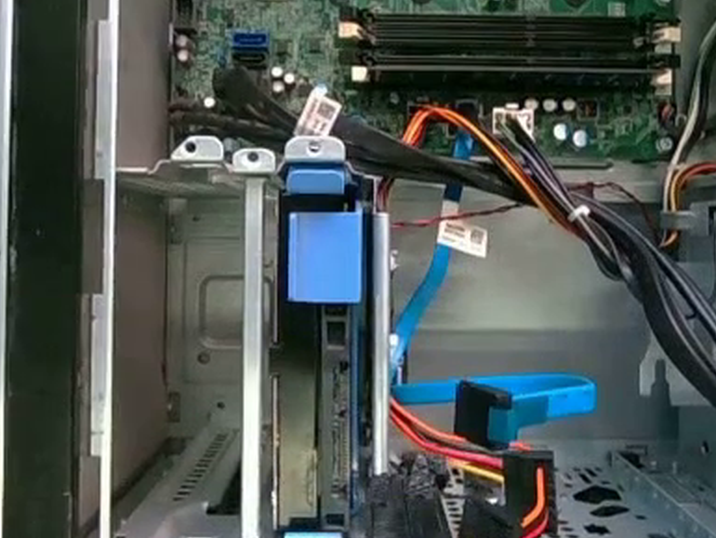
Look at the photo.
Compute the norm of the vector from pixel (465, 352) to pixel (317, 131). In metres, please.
Around 0.148 m.
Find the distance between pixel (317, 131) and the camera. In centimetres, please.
Around 28.5 cm.
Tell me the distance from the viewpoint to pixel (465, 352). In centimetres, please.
Around 37.5 cm.
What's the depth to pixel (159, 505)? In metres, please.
Around 0.258 m.
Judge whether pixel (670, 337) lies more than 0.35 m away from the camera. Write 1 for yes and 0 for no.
0
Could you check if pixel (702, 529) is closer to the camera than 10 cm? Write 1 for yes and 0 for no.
0
